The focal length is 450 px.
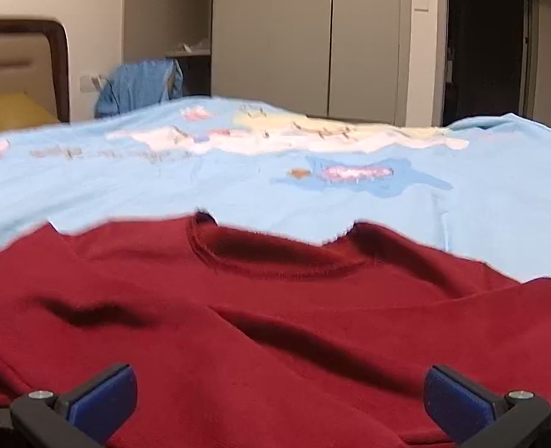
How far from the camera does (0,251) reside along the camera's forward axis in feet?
1.11

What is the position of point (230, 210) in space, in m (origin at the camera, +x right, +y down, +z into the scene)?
(-0.053, -0.017, 0.530)

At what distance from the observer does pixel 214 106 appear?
1.57 meters

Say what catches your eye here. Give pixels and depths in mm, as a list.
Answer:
- red sweater (276, 325): 243 mm

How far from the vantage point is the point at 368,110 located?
265.9 centimetres

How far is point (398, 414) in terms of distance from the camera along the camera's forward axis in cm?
19.3

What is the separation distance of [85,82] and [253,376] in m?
2.69

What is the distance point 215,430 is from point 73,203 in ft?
1.47

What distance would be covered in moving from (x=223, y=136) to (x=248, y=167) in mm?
459

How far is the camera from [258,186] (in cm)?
64.1

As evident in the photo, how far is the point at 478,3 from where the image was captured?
3.42m

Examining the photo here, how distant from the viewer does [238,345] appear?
23.4 cm

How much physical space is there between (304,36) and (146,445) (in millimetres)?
2789

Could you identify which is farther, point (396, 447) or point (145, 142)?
point (145, 142)

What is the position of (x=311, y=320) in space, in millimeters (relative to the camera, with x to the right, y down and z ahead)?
(22, 59, 268)

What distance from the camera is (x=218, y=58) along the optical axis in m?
2.87

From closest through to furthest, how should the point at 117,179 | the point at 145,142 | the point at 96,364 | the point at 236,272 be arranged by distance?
the point at 96,364, the point at 236,272, the point at 117,179, the point at 145,142

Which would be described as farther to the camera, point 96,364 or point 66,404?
point 96,364
